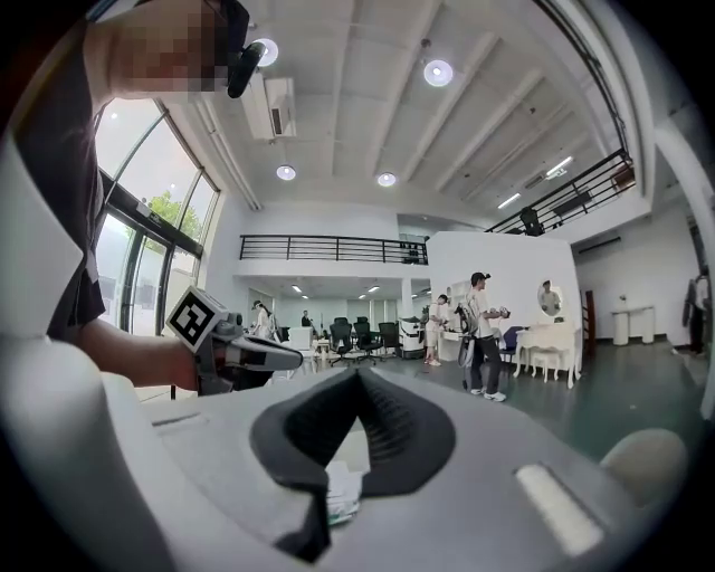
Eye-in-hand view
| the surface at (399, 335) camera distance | 446 centimeters |
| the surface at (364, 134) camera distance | 405 centimeters |
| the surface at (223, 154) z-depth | 275 centimeters |
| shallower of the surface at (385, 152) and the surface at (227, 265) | the surface at (227, 265) |
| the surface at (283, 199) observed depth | 523 centimeters |
